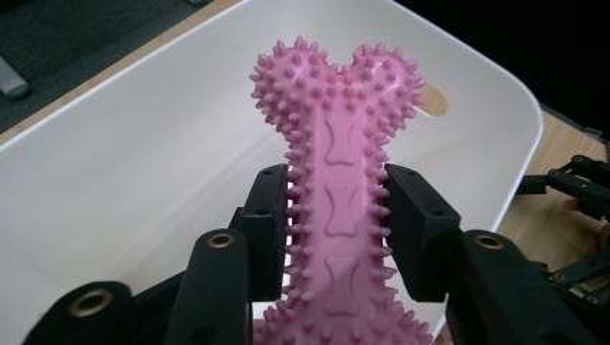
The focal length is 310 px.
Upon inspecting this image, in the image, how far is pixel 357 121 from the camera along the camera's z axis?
9.0 cm

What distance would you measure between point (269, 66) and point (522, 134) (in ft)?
0.52

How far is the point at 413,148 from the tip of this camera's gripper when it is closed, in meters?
0.18

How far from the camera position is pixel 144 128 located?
0.625 feet

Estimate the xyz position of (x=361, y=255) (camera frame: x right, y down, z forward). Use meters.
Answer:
(0.014, 0.020, 0.078)

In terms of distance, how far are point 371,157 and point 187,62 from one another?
0.476ft

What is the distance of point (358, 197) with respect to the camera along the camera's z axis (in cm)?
8.3

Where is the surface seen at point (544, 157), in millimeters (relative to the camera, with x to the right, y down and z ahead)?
(269, -17, 348)

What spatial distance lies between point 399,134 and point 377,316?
0.22m

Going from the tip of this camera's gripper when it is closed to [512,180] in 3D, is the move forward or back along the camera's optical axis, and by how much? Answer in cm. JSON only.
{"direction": "forward", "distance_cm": 3.8}

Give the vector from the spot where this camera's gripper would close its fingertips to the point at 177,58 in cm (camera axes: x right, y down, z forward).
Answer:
(-8.2, -7.3, 6.4)

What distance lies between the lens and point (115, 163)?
0.618 ft

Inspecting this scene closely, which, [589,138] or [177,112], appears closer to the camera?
[177,112]

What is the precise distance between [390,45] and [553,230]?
0.815 ft

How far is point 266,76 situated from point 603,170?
0.31m

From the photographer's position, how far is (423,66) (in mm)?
214

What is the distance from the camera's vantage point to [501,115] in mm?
194

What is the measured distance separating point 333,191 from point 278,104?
0.101 feet

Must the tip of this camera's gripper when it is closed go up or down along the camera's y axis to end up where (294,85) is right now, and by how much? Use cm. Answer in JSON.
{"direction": "up", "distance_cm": 3.3}

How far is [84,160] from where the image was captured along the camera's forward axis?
0.555 ft

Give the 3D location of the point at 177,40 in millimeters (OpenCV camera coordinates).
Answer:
(-70, -72, 170)

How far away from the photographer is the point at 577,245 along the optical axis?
11.76 inches

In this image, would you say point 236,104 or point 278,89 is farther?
point 236,104

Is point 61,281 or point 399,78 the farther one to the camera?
point 61,281

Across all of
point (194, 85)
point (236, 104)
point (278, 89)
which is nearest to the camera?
point (278, 89)

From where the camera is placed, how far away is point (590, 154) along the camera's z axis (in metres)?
0.36

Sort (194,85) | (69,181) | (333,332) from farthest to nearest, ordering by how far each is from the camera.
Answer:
(194,85) > (69,181) > (333,332)
